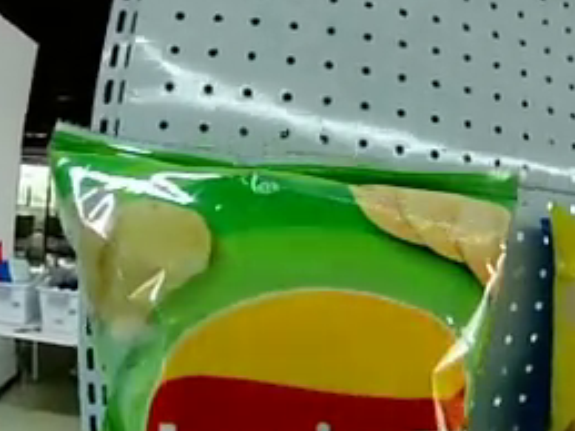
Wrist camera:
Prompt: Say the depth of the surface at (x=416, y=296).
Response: 7.2cm

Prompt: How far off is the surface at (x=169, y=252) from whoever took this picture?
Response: 7.5cm

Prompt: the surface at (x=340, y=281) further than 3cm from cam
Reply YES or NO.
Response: YES

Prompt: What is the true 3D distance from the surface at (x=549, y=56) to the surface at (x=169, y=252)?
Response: 35.1cm

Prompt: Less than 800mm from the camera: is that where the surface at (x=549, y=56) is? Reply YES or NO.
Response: YES

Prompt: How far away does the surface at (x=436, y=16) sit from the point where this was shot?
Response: 30.1cm

